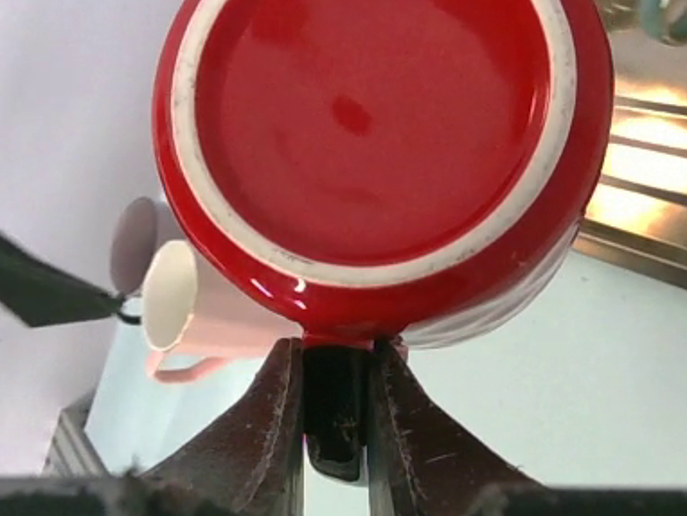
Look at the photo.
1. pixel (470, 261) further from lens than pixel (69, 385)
Nope
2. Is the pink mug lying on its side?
Yes, the pink mug is lying on its side.
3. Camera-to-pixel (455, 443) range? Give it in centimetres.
About 8.8 cm
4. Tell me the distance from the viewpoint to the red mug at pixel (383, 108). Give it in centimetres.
About 11.8 cm
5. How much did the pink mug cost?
I can't tell what the pink mug cost from the photo.
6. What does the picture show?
A gripper holds a red ceramic piece with its underside facing the camera, above a pale surface with a pink mug on its side and a metallic slatted object nearby.
